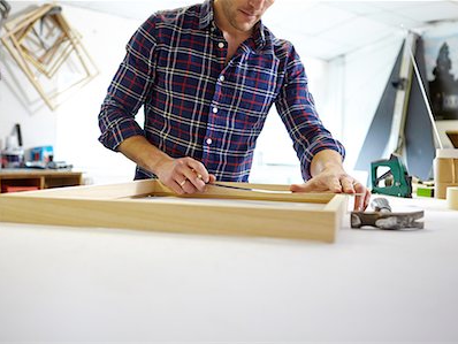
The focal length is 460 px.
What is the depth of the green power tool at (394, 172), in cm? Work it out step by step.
Edges: (391, 155), (391, 196)
Physical size across the view: about 13.5 cm
Apparent size = 196 - 155 = 41 px
Distance = focal length * physical size / apparent size = 460 * 13.5 / 41 = 151.5 cm
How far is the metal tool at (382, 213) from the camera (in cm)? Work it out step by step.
Edges: (350, 213), (424, 213)
Physical size across the view: about 12.4 cm
Apparent size = 424 - 350 = 74 px
Distance = focal length * physical size / apparent size = 460 * 12.4 / 74 = 77.1 cm
